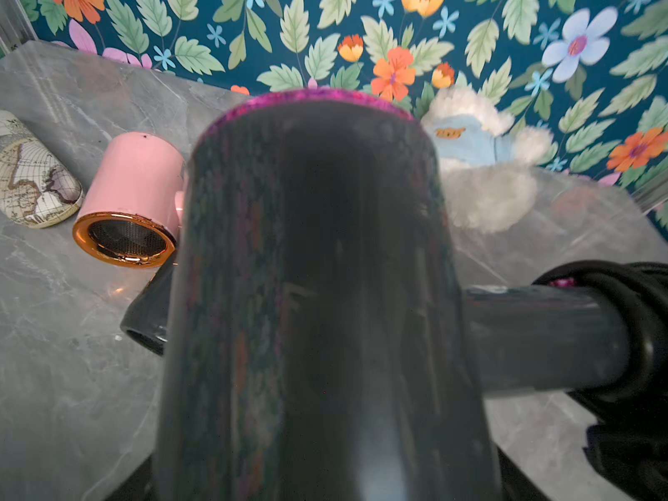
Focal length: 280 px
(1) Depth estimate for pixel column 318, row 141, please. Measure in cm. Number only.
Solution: 6.9
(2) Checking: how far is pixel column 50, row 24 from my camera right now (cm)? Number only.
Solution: 44.3
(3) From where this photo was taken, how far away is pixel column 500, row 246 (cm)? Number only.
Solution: 41.7
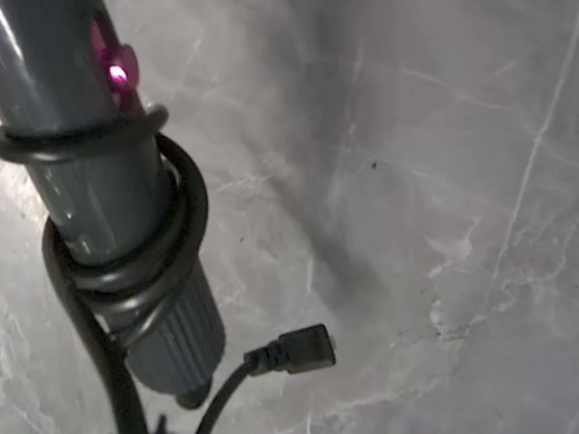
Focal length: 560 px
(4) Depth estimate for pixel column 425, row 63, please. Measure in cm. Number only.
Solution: 29.1
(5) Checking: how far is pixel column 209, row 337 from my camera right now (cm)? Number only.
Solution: 17.5
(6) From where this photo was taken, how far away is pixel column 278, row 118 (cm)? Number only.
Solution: 28.6
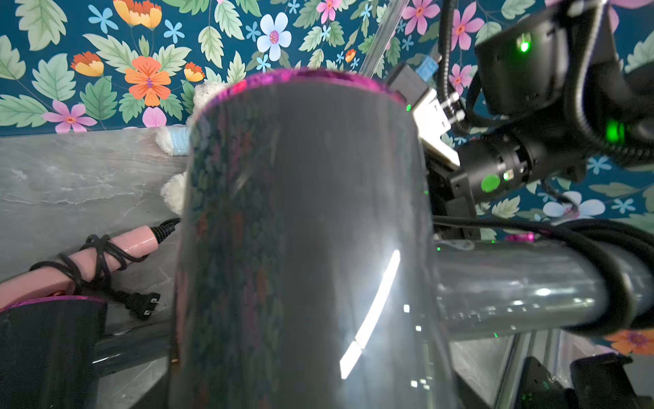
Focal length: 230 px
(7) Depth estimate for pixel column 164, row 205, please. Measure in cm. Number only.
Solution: 36.2
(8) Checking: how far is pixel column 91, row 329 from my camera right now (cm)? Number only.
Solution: 20.9
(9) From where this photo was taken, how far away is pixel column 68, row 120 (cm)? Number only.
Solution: 39.2
